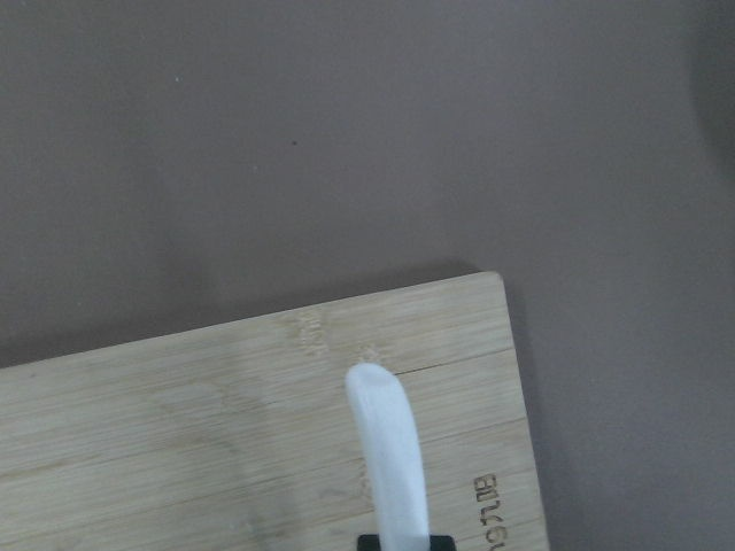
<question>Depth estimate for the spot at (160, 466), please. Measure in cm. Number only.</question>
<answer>20.7</answer>
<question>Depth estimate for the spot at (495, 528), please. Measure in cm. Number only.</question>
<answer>22.7</answer>
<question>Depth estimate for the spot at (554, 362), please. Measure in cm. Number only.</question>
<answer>24.7</answer>
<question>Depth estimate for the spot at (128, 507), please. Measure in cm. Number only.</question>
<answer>20.5</answer>
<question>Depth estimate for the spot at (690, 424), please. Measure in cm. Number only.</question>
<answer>25.7</answer>
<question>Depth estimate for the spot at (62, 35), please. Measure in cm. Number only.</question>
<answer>21.5</answer>
